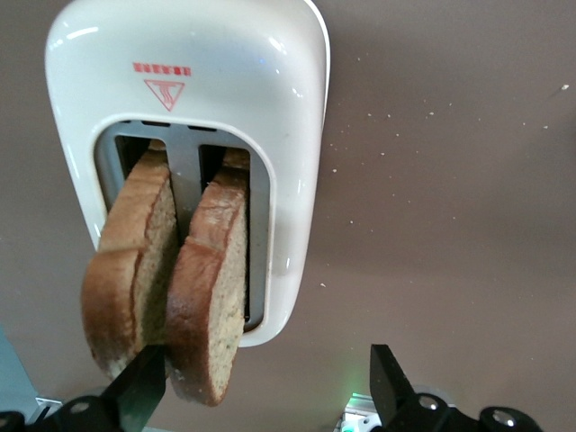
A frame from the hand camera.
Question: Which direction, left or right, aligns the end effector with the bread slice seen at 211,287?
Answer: To center on the bread slice seen at 211,287, the arm must translate left.

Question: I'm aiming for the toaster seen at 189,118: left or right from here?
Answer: From the hand's current position, the toaster seen at 189,118 is to the left.

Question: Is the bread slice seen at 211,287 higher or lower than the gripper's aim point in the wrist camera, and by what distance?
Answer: Measured in the wrist cam image, the bread slice seen at 211,287's vertical distance from the end effector's aim line is 0.036 m up.

